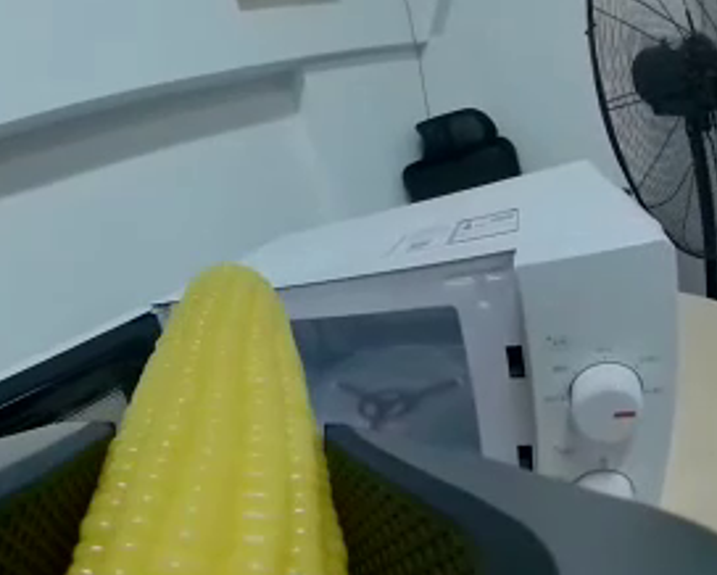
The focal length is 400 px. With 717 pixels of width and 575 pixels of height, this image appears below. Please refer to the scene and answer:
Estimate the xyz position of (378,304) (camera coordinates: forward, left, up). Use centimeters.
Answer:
(29.5, -1.4, -1.2)

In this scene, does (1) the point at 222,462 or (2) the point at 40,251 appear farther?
(2) the point at 40,251

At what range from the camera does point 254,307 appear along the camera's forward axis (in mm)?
133

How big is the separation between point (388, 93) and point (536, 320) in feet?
4.947

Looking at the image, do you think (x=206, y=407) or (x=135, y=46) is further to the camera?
(x=135, y=46)

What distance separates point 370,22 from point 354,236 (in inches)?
54.19

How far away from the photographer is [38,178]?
828mm

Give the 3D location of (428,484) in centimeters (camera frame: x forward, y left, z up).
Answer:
(8.3, -1.6, -4.0)

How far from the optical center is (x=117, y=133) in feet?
3.177

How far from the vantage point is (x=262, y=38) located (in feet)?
3.664

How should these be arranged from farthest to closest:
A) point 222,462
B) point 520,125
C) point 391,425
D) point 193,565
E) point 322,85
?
point 520,125
point 322,85
point 391,425
point 222,462
point 193,565

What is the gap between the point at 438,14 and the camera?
1.534 m

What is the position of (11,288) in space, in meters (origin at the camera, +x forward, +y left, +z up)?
(0.802, 0.912, -0.028)

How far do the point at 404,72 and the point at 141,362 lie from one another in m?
1.600

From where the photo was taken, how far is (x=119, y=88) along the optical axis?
0.841 m

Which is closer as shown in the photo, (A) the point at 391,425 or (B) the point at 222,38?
(A) the point at 391,425

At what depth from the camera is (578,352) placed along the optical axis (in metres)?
0.221

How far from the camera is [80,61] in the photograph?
764 mm

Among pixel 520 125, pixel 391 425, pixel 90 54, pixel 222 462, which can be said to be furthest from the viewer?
pixel 520 125

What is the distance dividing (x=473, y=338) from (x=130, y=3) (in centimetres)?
122.2

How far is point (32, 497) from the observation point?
0.059m

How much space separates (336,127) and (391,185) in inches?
12.19

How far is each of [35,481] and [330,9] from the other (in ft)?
5.343
